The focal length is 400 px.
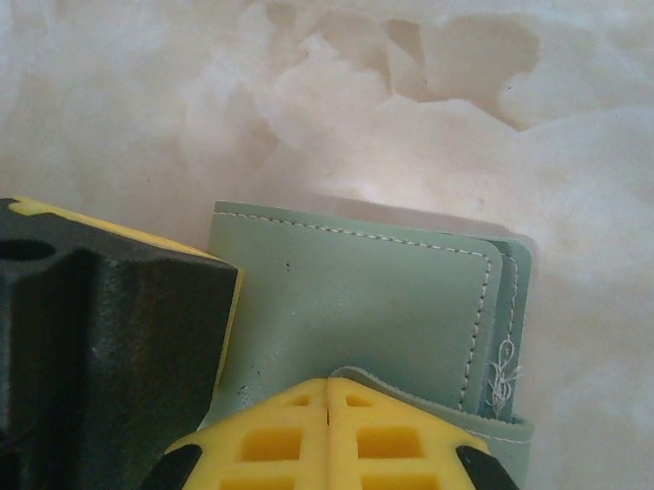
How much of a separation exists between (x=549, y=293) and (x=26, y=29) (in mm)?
175

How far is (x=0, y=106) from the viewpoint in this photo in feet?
0.425

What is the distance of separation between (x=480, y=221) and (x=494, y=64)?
0.040 m

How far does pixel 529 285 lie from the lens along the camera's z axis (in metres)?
0.097

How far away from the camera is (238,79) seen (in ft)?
0.375

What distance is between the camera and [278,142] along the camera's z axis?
111 mm

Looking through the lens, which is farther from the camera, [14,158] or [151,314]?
[14,158]

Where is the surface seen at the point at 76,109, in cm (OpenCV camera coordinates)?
(-7.8, -4.4, 12.4)

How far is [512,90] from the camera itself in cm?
10.0

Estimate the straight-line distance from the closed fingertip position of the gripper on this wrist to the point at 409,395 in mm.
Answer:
19

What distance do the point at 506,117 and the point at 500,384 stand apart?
65 mm

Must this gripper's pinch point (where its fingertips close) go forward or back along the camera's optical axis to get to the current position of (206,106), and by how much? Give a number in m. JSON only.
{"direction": "forward", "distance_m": 0.023}

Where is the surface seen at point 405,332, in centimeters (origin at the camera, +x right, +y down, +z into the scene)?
(1.8, 1.9, 9.0)

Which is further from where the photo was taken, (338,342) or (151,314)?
(338,342)

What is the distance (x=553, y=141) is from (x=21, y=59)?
0.161 metres

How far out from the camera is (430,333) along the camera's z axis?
90 millimetres

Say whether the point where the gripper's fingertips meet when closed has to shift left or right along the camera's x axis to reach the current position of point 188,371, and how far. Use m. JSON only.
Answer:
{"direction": "left", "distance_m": 0.025}

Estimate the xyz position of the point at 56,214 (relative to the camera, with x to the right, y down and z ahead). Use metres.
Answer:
(-0.040, -0.005, 0.058)

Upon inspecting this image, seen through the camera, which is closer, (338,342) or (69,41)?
(338,342)

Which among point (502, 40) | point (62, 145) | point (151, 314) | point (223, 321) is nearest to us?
point (151, 314)

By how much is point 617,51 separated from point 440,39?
0.042m

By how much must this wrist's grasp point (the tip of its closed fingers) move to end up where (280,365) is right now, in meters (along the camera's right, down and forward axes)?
(-0.012, -0.008, 0.002)

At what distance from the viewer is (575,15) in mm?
98

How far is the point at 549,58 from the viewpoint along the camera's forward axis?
99 millimetres

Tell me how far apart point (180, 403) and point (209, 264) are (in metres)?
0.025

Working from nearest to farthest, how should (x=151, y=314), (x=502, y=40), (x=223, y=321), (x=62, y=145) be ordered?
(x=151, y=314) → (x=223, y=321) → (x=502, y=40) → (x=62, y=145)

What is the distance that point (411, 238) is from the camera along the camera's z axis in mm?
91
